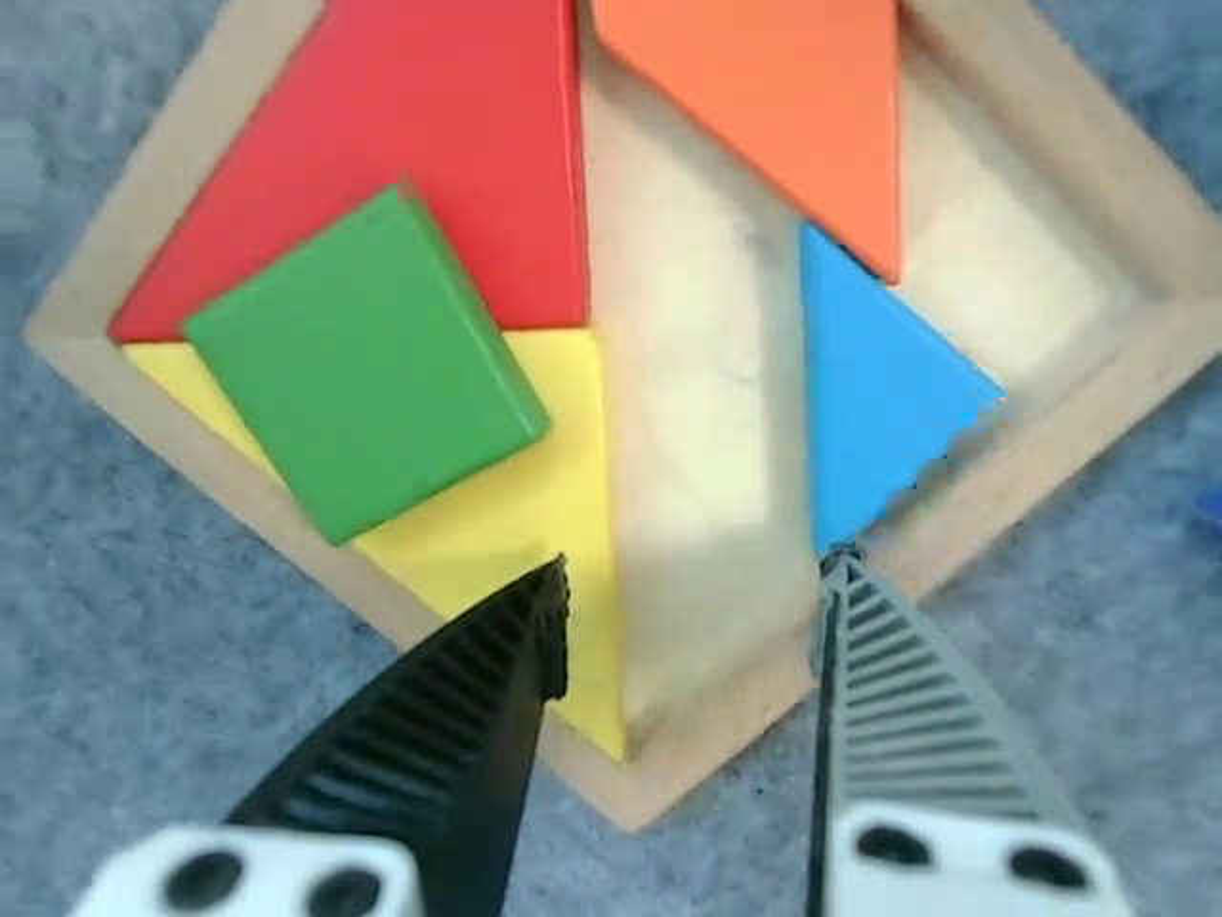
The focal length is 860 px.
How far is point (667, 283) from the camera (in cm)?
11.8
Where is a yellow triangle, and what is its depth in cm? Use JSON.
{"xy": [545, 518], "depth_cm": 12.1}
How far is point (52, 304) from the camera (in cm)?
12.0
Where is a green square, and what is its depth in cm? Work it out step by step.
Pixel: (365, 365)
Opposite edges: (294, 253), (442, 487)
Size in the image = √((442 − 294)² + (487 − 253)²) = 277 px
Actual size ≈ 3.4 cm
Depth = focal length × actual size / size in the image = 860 × 3.4 / 277 = 10.6 cm
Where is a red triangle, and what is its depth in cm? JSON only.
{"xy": [403, 134], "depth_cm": 10.7}
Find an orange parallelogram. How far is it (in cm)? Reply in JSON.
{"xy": [783, 98], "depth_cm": 10.2}
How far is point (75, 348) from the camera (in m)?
0.12
